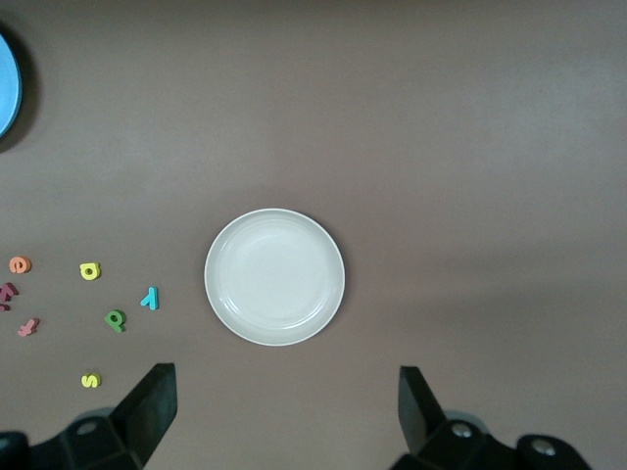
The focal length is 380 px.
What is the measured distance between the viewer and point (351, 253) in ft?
1.801

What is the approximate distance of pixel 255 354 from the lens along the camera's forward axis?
57.4cm

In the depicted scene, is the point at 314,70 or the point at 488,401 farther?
the point at 488,401

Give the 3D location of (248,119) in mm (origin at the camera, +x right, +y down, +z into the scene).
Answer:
(-95, -164, 532)

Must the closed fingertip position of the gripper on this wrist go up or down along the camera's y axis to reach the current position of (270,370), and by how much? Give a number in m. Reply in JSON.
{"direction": "down", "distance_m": 0.145}

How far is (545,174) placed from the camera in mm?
527

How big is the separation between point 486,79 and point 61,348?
74.2 centimetres

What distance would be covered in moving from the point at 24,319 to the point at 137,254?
213mm

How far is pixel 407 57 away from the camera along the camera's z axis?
20.26 inches

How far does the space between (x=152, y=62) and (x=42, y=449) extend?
1.779 ft

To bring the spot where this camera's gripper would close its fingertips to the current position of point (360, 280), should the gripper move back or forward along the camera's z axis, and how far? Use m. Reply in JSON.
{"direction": "forward", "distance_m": 0.390}

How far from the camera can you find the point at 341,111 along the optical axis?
526 millimetres

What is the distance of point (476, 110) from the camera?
52.0cm

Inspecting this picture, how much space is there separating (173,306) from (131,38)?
387 mm

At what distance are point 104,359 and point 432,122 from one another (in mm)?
605

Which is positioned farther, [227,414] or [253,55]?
[227,414]

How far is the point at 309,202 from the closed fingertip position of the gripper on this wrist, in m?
0.394

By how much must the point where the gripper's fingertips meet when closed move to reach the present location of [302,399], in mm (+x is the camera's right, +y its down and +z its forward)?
(-10, 190, 417)

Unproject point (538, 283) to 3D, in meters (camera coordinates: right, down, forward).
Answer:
(0.322, 0.068, 0.545)

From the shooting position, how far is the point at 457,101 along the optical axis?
1.703 ft

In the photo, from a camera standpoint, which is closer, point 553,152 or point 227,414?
point 553,152

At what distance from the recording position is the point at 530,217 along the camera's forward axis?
0.535m

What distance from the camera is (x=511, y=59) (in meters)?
0.511

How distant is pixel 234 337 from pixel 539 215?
0.477 metres

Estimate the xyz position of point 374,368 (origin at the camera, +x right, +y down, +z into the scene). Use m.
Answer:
(0.088, 0.199, 0.569)
